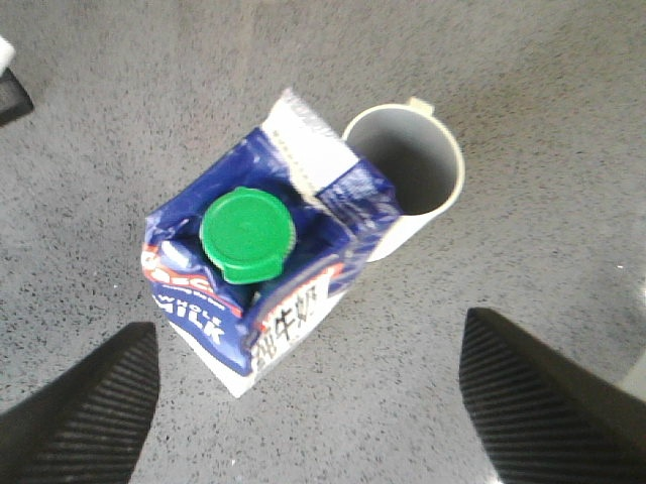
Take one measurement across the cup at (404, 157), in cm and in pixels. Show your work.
Real size: about 8.7 cm
Edge pixels: (393, 104), (420, 228)
Size in the image = sqrt((420 - 393)^2 + (228 - 104)^2) = 127 px
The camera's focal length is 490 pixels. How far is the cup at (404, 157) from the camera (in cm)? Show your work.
Depth = focal length * real size / size in the image = 490 * 8.7 / 127 = 33.6 cm
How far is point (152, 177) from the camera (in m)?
0.383
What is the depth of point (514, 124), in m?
0.475
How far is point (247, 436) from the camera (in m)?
0.331
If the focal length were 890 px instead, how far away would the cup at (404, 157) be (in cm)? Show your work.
Depth = focal length * real size / size in the image = 890 * 8.7 / 127 = 61.0 cm
